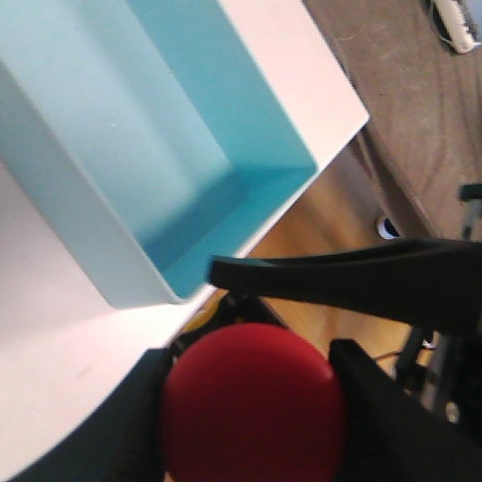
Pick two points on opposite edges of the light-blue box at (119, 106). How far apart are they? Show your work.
Actual size ≈ 24.5 cm
Endpoints: (19, 182), (231, 24)
Size in the image = sqrt((231 - 19)^2 + (182 - 24)^2) = 264 px
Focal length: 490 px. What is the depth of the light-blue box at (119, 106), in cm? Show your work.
Distance = focal length * actual size / size in the image = 490 * 24.5 / 264 = 45.5 cm
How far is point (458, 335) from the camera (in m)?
0.134
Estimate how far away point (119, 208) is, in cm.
45.7
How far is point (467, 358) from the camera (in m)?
0.151
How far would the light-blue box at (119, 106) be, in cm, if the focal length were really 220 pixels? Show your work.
Distance = focal length * actual size / size in the image = 220 * 24.5 / 264 = 20.4 cm
